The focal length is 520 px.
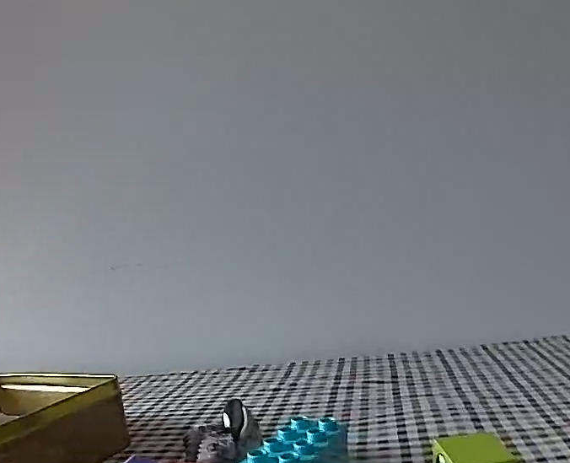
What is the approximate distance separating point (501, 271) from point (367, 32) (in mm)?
308

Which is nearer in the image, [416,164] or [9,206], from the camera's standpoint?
[416,164]

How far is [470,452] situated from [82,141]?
22.17 inches

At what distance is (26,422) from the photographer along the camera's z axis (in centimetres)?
26.5

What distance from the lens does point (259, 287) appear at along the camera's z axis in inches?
23.06

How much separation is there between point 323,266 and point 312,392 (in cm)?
17.5

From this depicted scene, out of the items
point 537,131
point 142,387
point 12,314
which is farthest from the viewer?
point 12,314

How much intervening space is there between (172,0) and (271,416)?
0.506 meters

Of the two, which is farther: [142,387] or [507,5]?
[507,5]

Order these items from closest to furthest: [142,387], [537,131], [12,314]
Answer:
[142,387] → [537,131] → [12,314]

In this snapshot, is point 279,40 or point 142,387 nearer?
point 142,387

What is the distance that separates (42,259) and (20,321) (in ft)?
0.301

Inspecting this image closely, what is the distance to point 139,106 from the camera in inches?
23.80

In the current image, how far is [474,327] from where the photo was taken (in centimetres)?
56.3

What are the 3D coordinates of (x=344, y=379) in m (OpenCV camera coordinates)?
(0.058, 0.135, 0.468)

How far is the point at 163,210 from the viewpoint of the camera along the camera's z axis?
23.57 inches

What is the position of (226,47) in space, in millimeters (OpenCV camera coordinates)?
(-59, -224, 596)

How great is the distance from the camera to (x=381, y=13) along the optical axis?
0.582 metres

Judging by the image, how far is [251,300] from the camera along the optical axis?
58.6 centimetres

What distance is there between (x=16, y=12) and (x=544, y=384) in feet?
2.518

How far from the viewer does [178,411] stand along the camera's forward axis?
0.419 metres

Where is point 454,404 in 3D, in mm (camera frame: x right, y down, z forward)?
(133, 122, 365)

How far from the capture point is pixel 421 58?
577mm
